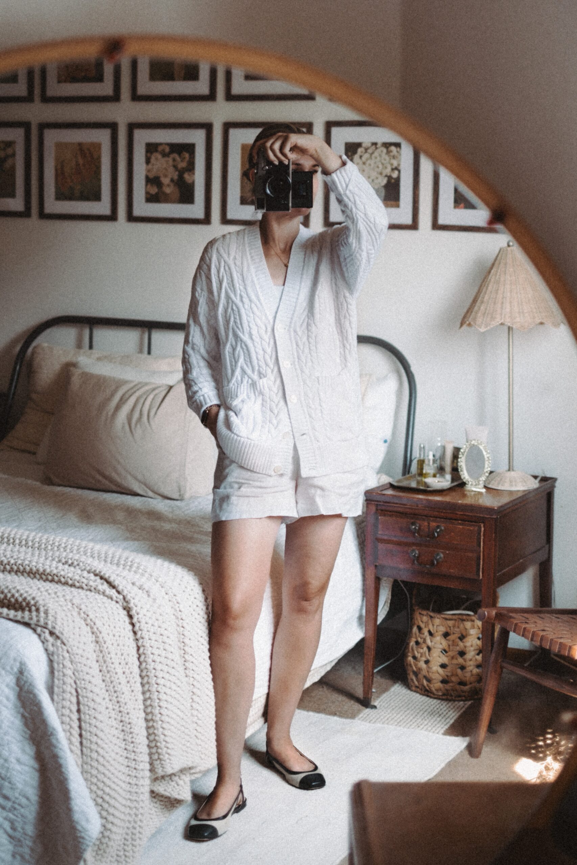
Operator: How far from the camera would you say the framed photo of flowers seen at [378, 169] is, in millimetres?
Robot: About 4387 millimetres.
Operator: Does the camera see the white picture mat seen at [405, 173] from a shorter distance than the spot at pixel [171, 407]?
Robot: Yes.
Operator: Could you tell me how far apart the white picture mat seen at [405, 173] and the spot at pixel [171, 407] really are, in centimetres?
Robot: About 246 centimetres.
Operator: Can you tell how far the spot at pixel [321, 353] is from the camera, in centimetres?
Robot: About 473 centimetres.
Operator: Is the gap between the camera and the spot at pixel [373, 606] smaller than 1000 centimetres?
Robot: Yes.
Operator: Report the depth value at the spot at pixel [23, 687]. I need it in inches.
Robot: About 185 inches.
